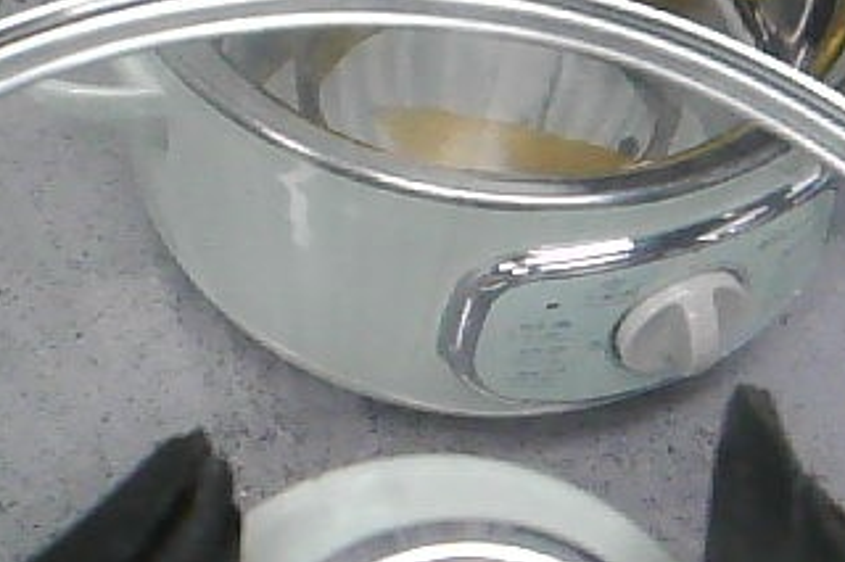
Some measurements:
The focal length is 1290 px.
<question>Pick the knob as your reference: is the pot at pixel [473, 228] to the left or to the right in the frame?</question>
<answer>left</answer>
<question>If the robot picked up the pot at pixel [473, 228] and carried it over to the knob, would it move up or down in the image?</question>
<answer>down</answer>
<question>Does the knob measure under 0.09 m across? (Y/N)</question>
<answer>Y</answer>
